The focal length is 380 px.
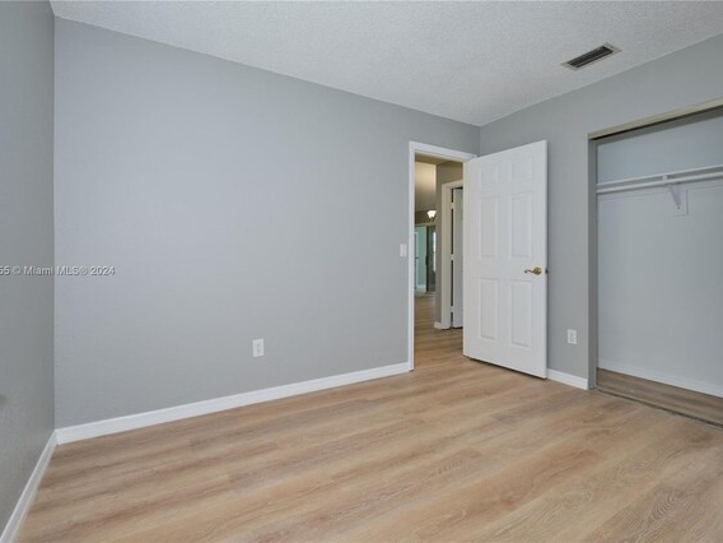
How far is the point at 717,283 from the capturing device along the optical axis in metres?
2.86

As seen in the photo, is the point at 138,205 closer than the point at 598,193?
Yes

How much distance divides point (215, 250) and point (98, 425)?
1254 mm

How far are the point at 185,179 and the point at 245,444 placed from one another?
1.71 m

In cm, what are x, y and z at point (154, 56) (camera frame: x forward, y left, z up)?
(243, 133, 137)

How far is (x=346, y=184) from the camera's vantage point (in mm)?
3214

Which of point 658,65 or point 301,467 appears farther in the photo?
point 658,65

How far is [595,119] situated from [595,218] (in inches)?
31.6

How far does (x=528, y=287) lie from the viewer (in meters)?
3.42

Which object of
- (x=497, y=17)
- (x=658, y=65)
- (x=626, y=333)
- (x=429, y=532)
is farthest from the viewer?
(x=626, y=333)

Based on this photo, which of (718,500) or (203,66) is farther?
(203,66)

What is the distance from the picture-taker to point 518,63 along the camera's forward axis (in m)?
2.77

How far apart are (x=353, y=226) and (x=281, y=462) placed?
1.90 m

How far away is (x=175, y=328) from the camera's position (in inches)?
98.2

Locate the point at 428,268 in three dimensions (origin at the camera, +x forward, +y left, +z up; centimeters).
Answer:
(1191, -207, 10)

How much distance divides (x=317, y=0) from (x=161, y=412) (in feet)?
8.63

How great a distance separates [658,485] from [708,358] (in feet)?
5.71

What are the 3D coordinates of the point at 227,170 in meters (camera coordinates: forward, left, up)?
(2.66, 0.94, 0.71)

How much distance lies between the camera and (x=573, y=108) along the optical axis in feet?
10.6

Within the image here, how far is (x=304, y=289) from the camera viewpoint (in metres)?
3.01

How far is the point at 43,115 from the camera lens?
193 centimetres

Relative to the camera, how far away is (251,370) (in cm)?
278

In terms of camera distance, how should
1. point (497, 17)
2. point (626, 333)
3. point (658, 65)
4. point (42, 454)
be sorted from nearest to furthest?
point (42, 454)
point (497, 17)
point (658, 65)
point (626, 333)
